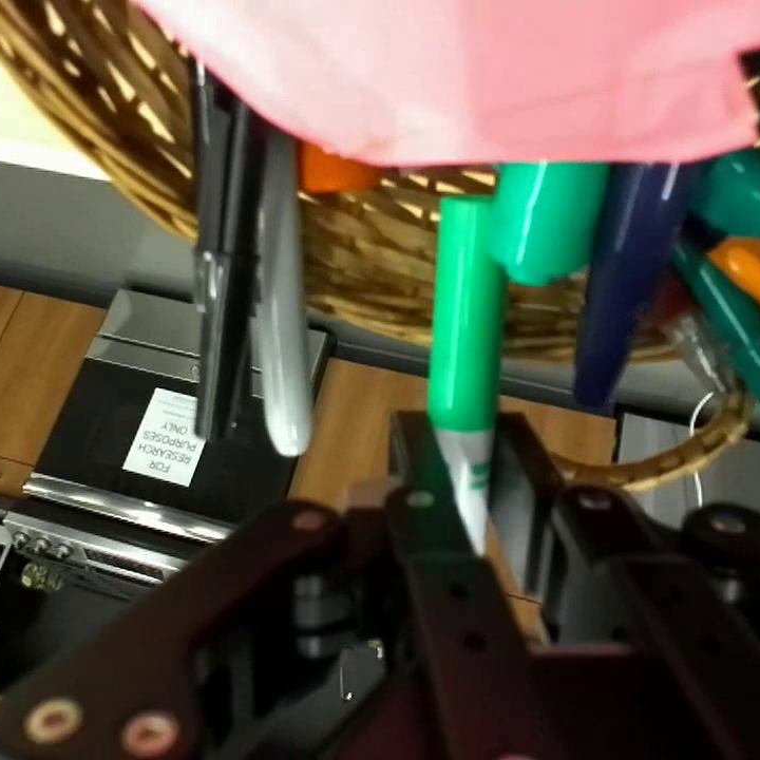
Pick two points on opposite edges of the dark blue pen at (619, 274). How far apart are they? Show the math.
Real size ≈ 1.1 cm
Endpoints: (590, 263), (657, 289)
Size in the image = sqrt((657 - 590)^2 + (289 - 263)^2) = 72 px
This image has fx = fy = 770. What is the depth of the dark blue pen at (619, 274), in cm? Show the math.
Distance = focal length * real size / size in the image = 770 * 1.1 / 72 = 11.8 cm
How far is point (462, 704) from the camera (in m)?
0.074
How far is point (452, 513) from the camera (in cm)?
12.2
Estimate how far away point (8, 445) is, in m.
2.383
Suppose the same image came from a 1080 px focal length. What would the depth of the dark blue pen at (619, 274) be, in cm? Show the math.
Distance = focal length * real size / size in the image = 1080 * 1.1 / 72 = 16.5 cm
